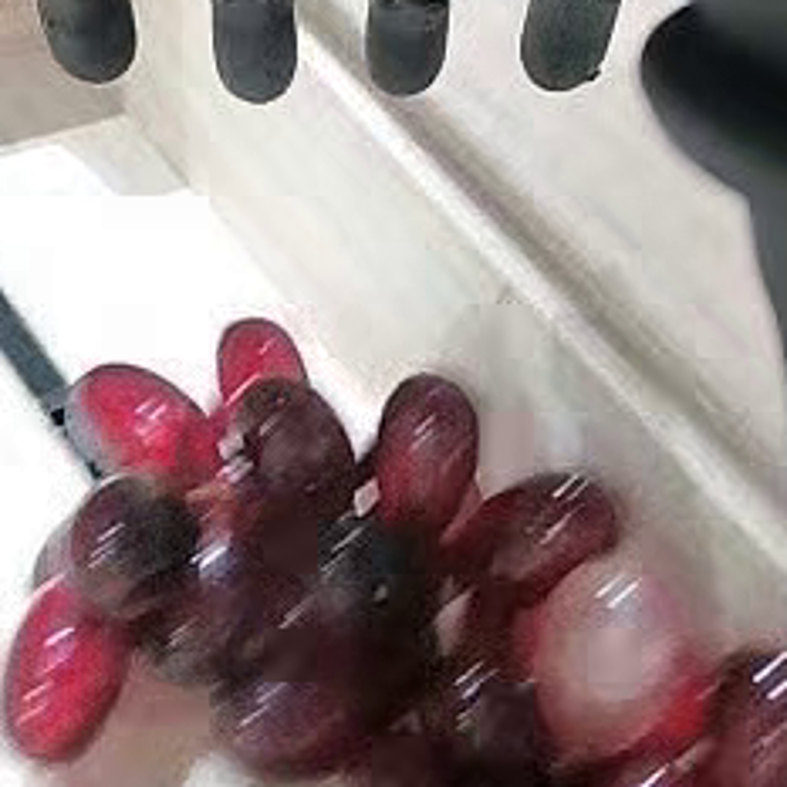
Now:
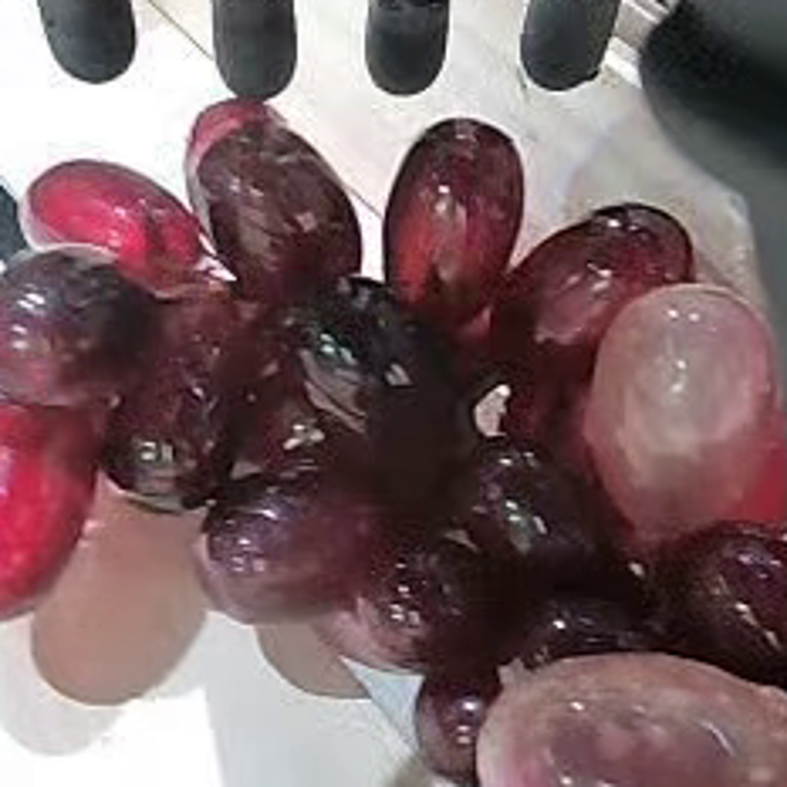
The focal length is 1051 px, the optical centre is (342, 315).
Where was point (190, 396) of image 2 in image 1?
[215, 592]
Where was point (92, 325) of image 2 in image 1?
[163, 526]
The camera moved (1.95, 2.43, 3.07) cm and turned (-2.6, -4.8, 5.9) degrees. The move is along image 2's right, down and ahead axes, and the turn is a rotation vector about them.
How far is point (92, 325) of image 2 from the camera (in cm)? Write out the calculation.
In image 1: (163, 526)
Lens distortion: small
Without the rotation = (163, 526) rotated by (2.6, 4.8, -5.9) degrees = (273, 487)
Shift in x = 273 - 92 = 181 px
Pixels from centre = 273 - 342 = -69 px
Depth = (focal length * move right - pixels from centre * move ahead) / shift = (1051 * 1.95 - (-69) * 3.07) / 181 = (2049.45 - (-211.83)) / 181 = 2261.28 / 181 = 12.5 cm
